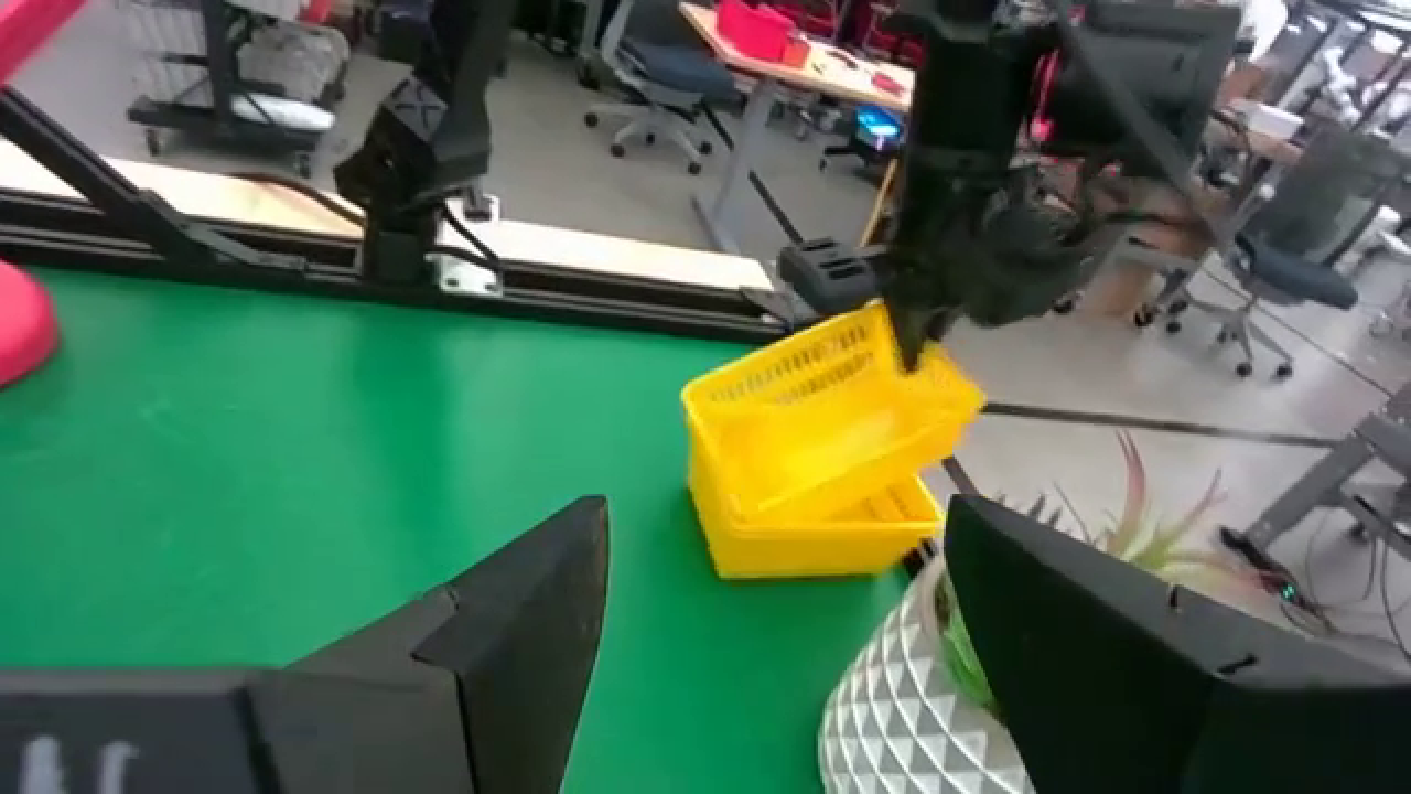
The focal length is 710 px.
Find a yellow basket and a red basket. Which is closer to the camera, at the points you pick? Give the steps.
Yellow basket: pixel (816, 422), depth ≈ 48.6 cm
Red basket: pixel (761, 47), depth ≈ 273.0 cm
Comparison: 48.6 < 273.0
Closer to the camera: yellow basket
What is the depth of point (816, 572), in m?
0.472
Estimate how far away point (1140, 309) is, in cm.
409.2
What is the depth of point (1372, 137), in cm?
308.3
